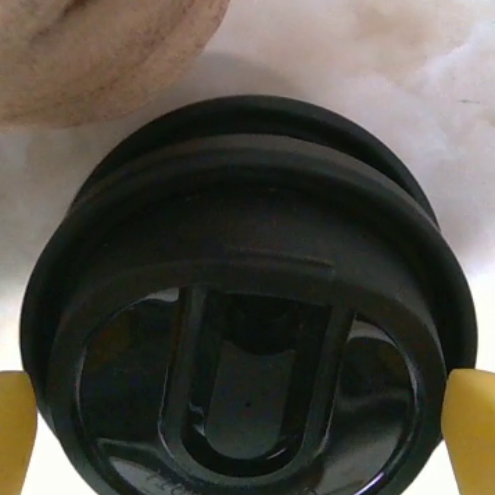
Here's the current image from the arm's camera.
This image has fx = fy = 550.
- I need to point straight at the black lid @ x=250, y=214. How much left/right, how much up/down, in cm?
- Right 0.2 cm; up 3.0 cm
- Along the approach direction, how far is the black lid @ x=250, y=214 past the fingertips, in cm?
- 1.1 cm
